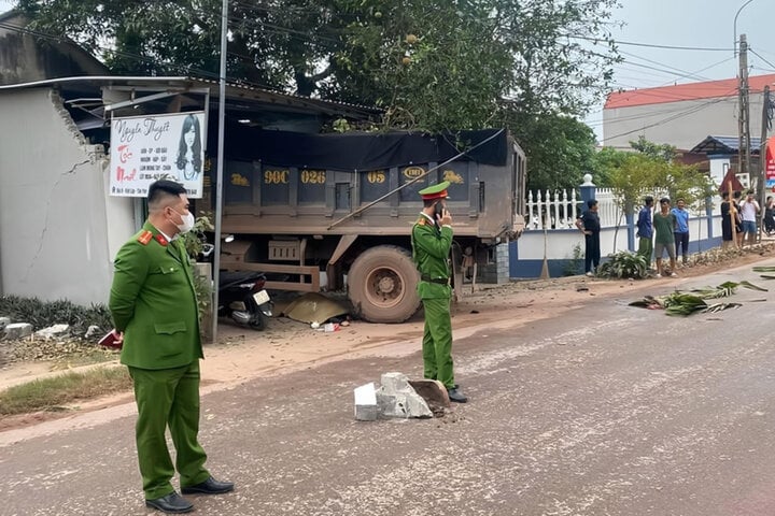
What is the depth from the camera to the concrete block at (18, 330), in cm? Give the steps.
Edges: (3, 331), (32, 330)
Physical size across the line of sight ~ 34.8 cm
Size in pixels = sqrt((32 - 3)**2 + (331 - 330)**2) = 29 px
Focal length ~ 730 px
Distance from the camera = focal length * physical size / size in pixels = 730 * 34.8 / 29 = 876.0 cm
